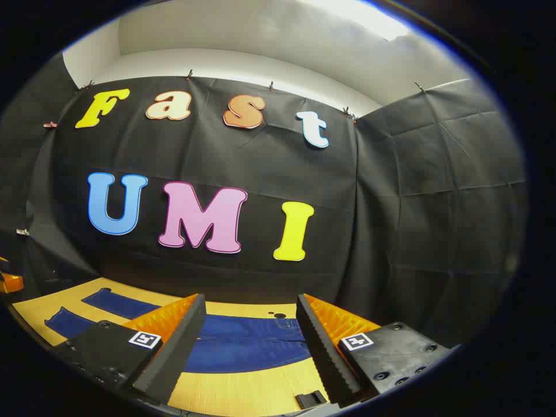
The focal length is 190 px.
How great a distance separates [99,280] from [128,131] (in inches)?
33.19

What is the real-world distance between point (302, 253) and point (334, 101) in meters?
1.47

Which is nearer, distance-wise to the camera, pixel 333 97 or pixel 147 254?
pixel 147 254

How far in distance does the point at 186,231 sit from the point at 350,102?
182.6 cm

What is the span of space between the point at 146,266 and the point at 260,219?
569 millimetres

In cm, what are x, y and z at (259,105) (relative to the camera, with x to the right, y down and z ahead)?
(-7.8, -62.5, 84.8)

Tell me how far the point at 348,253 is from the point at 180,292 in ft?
2.92

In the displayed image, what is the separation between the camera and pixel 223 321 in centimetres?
53.9

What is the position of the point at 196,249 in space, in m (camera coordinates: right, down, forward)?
(-0.332, 0.196, 0.693)

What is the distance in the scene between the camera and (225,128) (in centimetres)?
76.0

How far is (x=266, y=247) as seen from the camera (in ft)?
2.60

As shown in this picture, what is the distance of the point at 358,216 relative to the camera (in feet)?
3.17

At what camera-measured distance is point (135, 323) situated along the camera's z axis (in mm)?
63

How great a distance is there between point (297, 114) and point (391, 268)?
1031 mm

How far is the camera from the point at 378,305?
28.57 inches

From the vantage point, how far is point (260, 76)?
106.9 centimetres

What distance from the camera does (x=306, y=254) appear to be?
2.835ft

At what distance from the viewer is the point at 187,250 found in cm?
68.1

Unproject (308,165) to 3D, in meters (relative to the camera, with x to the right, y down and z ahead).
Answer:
(0.160, -0.240, 0.899)

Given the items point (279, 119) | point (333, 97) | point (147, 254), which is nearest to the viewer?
point (147, 254)

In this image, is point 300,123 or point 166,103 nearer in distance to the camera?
point 166,103

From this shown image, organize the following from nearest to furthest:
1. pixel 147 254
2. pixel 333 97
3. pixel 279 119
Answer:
pixel 147 254 → pixel 279 119 → pixel 333 97
